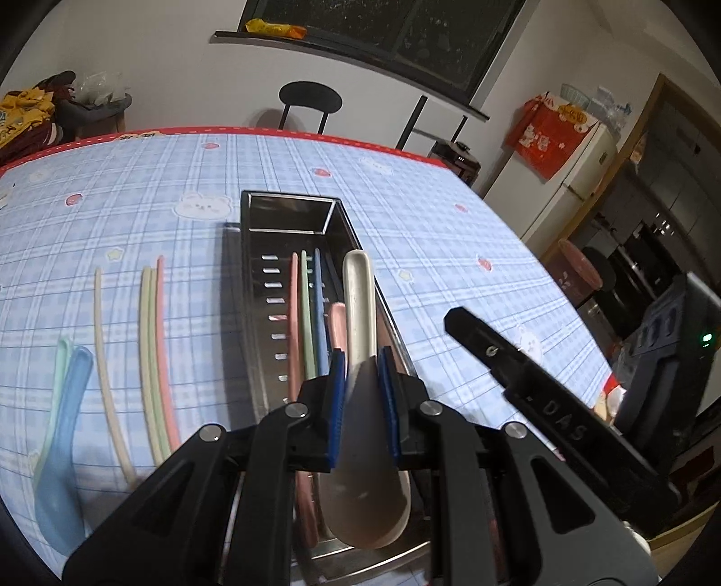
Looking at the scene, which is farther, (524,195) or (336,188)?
(524,195)

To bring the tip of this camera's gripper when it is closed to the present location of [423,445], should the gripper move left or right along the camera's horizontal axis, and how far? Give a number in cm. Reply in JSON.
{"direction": "right", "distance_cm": 1.8}

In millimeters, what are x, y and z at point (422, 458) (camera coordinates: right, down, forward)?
(17, 47, 66)

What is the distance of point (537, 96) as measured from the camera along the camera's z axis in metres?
1.30

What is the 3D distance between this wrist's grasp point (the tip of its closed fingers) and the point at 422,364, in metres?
0.11

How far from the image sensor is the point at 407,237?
34.2 centimetres

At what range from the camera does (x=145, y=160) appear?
26.8 centimetres

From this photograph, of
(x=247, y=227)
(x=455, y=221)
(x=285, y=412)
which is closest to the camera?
(x=285, y=412)

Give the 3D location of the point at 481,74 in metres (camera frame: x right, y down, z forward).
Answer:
(0.763, -1.360, 1.241)

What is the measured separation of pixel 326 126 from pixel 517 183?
1.26m

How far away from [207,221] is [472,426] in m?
0.27

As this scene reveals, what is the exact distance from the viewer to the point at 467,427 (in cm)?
6.9

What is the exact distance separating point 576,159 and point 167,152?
72.62 inches

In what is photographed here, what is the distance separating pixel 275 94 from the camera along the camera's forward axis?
0.93 meters

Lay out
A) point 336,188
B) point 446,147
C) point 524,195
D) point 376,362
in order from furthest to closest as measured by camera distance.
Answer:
point 524,195, point 446,147, point 336,188, point 376,362

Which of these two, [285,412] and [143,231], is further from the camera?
[143,231]

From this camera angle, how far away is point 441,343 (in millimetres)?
244

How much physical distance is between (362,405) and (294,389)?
75 millimetres

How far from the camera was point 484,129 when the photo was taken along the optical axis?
1481 mm

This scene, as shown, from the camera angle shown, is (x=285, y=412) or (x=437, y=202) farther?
(x=437, y=202)

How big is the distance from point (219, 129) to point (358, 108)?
98.4cm

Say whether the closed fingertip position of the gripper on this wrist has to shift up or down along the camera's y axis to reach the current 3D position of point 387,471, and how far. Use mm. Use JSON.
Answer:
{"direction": "down", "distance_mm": 35}

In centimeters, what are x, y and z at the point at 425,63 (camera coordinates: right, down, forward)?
(35.9, -125.4, 113.6)

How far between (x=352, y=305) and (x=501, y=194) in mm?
1928

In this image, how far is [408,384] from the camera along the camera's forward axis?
0.09 metres

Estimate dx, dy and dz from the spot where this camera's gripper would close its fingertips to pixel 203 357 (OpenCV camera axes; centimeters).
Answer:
(-10.4, 1.1, 2.9)

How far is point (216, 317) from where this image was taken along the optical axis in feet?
0.60
